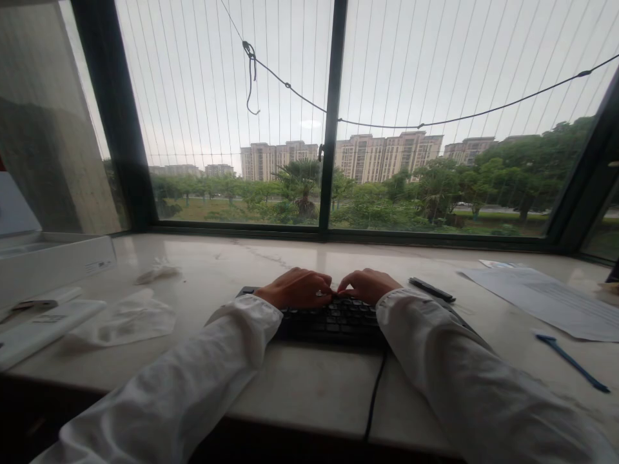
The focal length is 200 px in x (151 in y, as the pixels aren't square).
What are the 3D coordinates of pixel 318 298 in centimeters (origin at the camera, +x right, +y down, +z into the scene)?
(1.6, 16.0, 36.6)

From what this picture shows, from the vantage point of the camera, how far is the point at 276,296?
1.076 ft

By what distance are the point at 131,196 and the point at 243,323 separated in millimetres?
1086

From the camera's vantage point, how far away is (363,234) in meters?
0.909

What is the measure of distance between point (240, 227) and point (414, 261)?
733mm

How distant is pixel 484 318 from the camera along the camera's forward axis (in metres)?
0.393

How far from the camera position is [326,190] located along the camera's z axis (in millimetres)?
818

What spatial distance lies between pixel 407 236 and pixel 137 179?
1280mm

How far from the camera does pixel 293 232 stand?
3.059 ft

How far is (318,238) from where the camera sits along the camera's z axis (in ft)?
3.062

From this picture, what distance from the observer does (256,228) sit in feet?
3.030

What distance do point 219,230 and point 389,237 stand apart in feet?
2.595

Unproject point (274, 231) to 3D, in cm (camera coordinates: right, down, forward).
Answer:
(-16.8, -0.1, 93.5)

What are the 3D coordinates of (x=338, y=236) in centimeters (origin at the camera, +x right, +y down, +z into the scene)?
(13.3, 3.0, 92.2)

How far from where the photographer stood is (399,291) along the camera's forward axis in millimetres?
312

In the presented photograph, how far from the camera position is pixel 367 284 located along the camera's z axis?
0.344 meters
